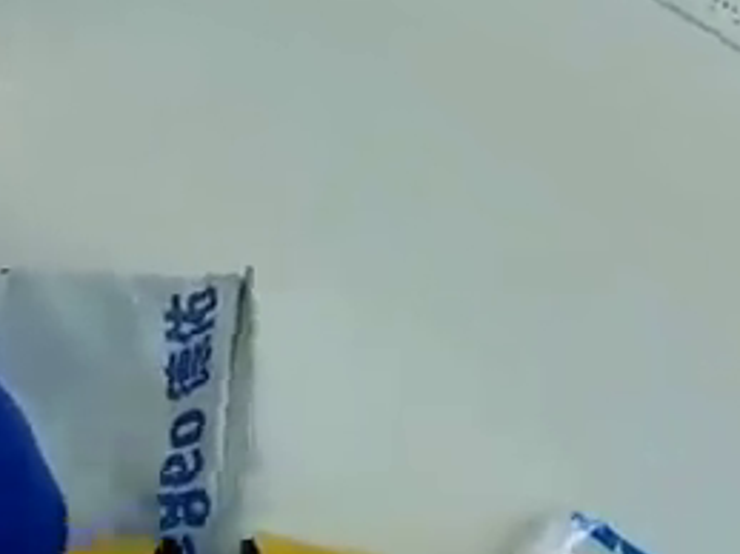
Operator: At what distance from the camera does the spot at pixel (544, 498) appear?
Robot: The spot at pixel (544, 498) sits about 140 millimetres away.
Operator: depth from camera for the spot at pixel (544, 409)
Robot: Looks like 152 millimetres.
Operator: How far does the camera sit from the spot at pixel (304, 181)?
Robot: Looks like 184 millimetres.
Operator: How far is the spot at pixel (358, 78) from where the picture was taken?
Robot: I'd say 210 millimetres.
Operator: Tell me if the spot at pixel (121, 118) is nearer to the camera than 270 millimetres.
Robot: yes
